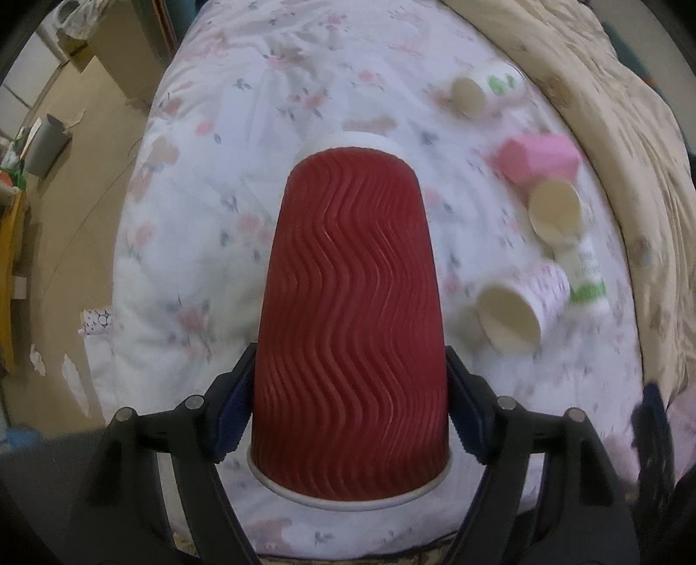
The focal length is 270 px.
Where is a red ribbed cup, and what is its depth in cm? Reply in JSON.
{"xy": [350, 313], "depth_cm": 7.4}
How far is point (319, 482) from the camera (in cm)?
6.0
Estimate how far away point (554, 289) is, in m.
0.168
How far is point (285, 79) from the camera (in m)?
0.207
